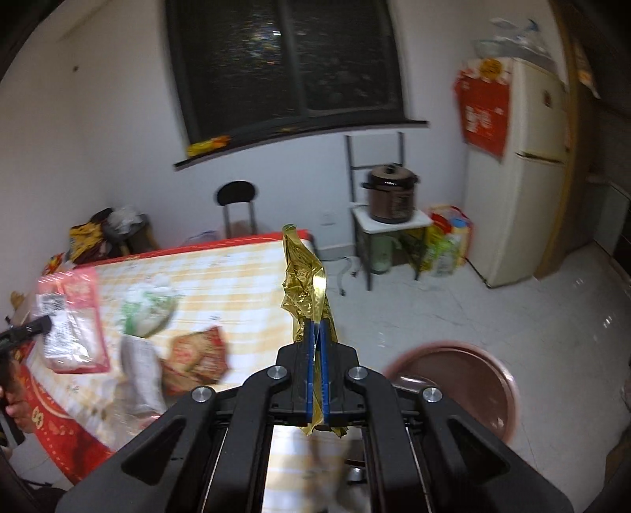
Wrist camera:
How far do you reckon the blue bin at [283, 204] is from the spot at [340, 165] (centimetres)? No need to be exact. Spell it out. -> Blue bin not visible
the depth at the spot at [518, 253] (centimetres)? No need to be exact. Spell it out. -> One hundred eight centimetres
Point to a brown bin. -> [465, 379]
